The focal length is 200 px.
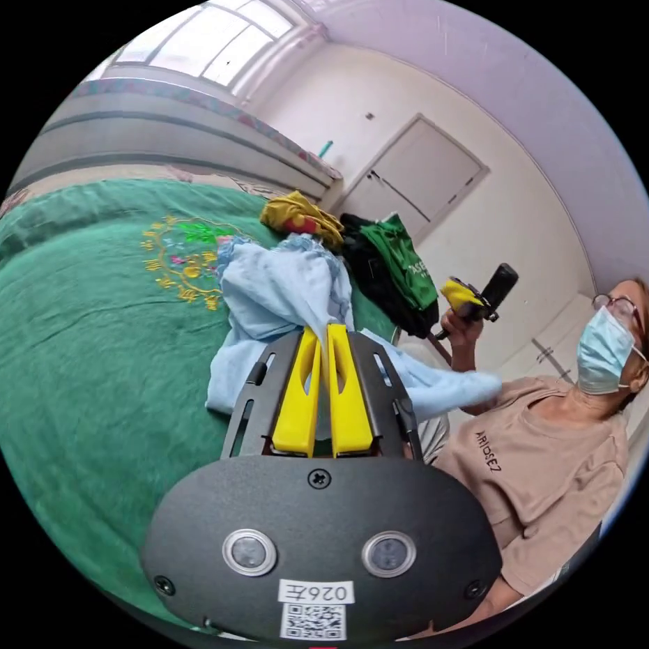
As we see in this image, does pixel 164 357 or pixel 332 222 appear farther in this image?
pixel 332 222

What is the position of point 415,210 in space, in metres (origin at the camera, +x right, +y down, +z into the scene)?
(1.468, -1.853, 2.703)

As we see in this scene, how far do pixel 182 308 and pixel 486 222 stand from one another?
3643mm

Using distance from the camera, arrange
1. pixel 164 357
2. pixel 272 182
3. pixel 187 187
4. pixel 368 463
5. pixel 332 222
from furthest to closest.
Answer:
pixel 272 182
pixel 332 222
pixel 187 187
pixel 164 357
pixel 368 463

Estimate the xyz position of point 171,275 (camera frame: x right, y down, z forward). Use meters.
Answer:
(-0.340, -0.110, 0.351)

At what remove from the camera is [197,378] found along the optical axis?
0.280m

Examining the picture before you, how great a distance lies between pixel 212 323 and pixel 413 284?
91.3 centimetres

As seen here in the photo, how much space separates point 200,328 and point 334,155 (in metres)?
3.677

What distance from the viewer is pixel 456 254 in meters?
2.563

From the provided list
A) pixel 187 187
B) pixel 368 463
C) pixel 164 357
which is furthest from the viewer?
pixel 187 187

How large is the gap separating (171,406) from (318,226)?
0.816m

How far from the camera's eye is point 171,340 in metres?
0.287

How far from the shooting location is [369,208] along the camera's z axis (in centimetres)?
290.9

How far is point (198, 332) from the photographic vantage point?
13.16 inches

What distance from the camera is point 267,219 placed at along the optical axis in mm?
729

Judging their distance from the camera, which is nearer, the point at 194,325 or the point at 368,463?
the point at 368,463

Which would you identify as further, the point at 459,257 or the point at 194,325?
the point at 459,257

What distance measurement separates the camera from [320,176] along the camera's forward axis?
252.7 centimetres

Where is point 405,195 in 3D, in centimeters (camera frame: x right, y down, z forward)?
(129.7, -208.2, 262.8)

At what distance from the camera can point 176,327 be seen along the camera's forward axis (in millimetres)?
306

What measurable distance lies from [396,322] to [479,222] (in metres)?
2.891

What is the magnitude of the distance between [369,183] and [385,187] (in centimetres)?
26.0

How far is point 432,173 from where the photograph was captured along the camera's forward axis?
2.292 m
